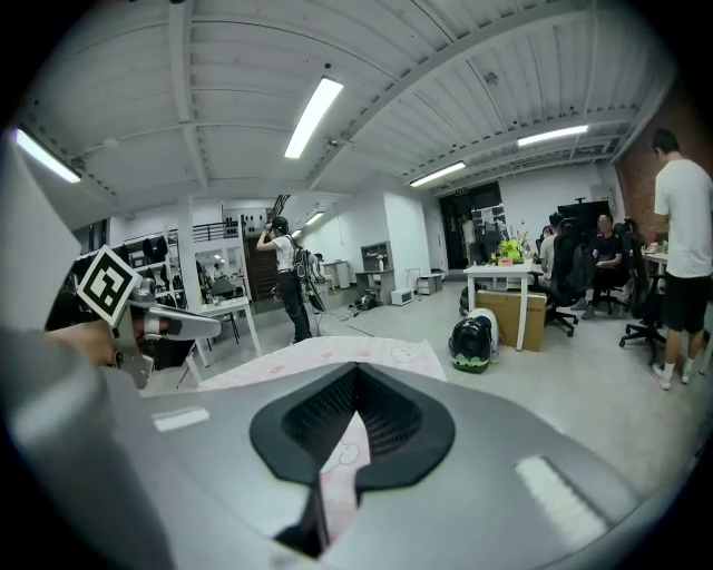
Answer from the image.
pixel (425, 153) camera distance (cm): 256
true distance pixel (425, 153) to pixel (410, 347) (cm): 351
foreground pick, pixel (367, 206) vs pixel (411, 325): pixel (411, 325)
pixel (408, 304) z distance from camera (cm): 321
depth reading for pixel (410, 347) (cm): 46
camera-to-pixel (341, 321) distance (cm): 290
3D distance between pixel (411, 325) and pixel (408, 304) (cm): 100
